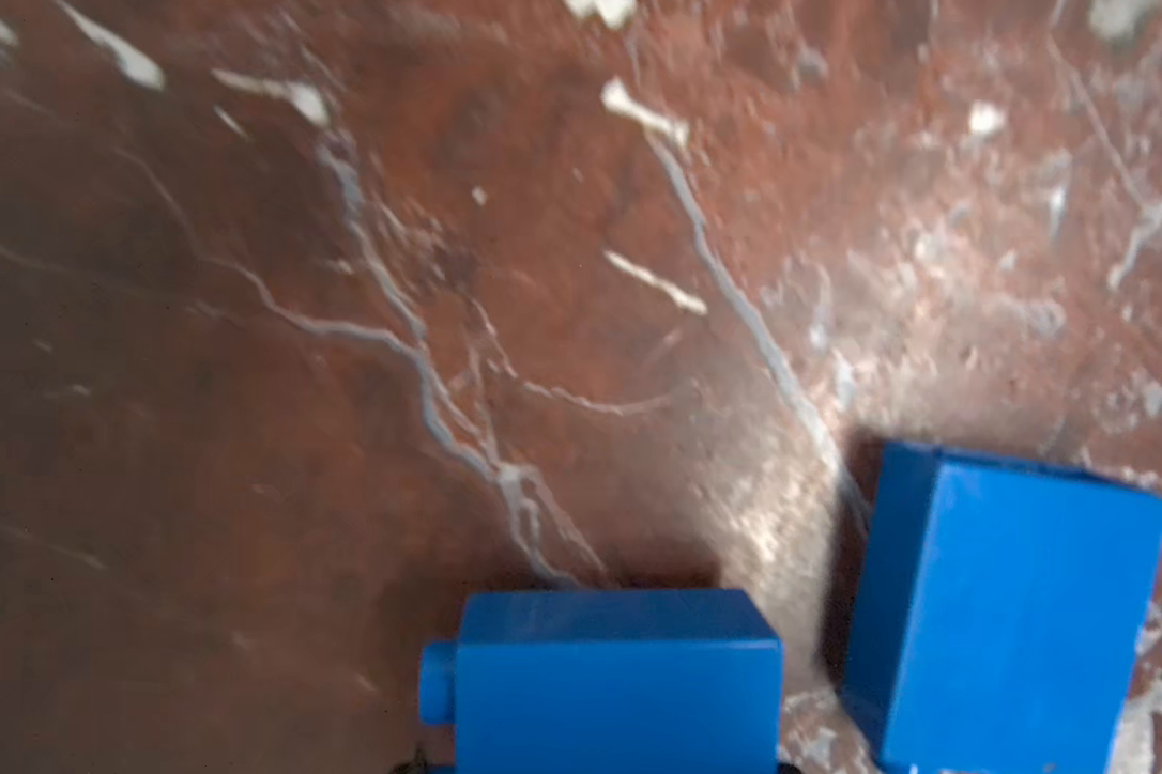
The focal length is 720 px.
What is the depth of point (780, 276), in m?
0.102
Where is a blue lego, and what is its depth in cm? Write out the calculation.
Location: (609, 699)
Opposite edges: (455, 752), (775, 747)
Span in the image = √((775 − 455)² + (752 − 747)²) = 320 px
True span ≈ 3.8 cm
Distance = focal length × true span ÷ span in the image = 720 × 3.8 ÷ 320 = 8.6 cm
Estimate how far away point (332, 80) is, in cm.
9.6
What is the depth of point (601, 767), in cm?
8.5
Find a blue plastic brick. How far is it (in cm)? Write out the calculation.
Location: (1015, 552)
Opposite edges: (970, 772), (1030, 463)
Span in the image = √((1030 − 970)² + (772 − 463)²) = 315 px
True span ≈ 3.9 cm
Distance = focal length × true span ÷ span in the image = 720 × 3.9 ÷ 315 = 8.9 cm
